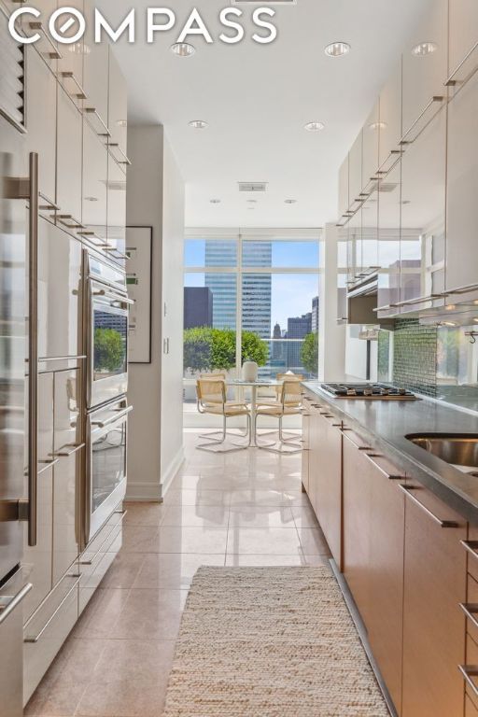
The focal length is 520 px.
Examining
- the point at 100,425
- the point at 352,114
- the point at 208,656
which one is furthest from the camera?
the point at 352,114

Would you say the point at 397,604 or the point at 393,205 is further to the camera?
the point at 393,205

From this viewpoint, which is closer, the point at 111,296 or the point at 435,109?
the point at 435,109

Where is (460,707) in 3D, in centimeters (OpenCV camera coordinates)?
(46, 72, 107)

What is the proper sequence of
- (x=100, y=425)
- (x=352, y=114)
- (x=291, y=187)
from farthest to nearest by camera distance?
(x=291, y=187) > (x=352, y=114) > (x=100, y=425)

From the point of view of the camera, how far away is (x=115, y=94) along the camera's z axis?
9.25ft

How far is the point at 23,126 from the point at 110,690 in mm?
1864

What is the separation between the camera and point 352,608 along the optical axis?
238 centimetres

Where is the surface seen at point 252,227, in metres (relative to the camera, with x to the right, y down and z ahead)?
(0.21, -2.03, 8.00)

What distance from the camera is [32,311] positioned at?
46.9 inches

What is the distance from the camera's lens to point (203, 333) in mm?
8219

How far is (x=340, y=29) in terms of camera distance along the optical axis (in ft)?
9.32

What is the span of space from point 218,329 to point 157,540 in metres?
5.20

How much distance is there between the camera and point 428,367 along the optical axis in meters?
3.15

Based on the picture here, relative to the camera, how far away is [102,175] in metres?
2.57

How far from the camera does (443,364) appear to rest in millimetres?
2869

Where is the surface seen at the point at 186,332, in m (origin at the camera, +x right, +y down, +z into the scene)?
(-0.83, -0.41, 8.20)

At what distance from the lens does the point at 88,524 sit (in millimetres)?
2242

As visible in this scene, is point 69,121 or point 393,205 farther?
point 393,205

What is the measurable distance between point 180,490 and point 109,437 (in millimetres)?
2025

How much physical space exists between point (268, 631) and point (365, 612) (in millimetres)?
461

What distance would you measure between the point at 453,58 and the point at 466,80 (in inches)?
6.8

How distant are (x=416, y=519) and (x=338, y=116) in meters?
3.44
